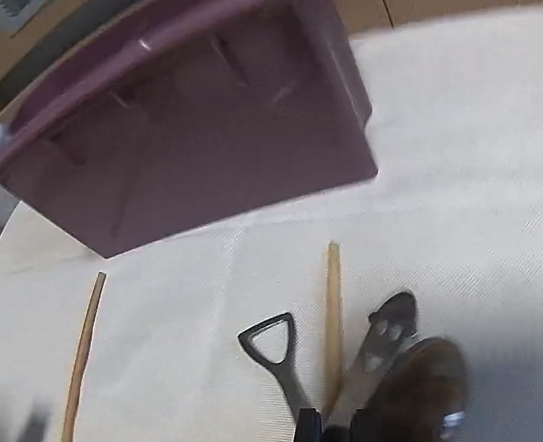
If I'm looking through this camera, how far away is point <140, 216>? 21.5 cm.
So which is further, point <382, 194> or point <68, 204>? Point <68, 204>, I'd say.
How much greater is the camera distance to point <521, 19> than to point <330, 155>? Estimated 4.5 cm.
